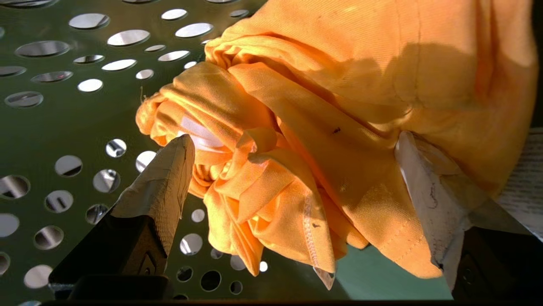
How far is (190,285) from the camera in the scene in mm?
234

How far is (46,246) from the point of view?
175mm

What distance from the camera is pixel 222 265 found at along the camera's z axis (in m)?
0.246

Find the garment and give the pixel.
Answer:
[339,128]

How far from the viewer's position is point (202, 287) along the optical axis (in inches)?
9.40
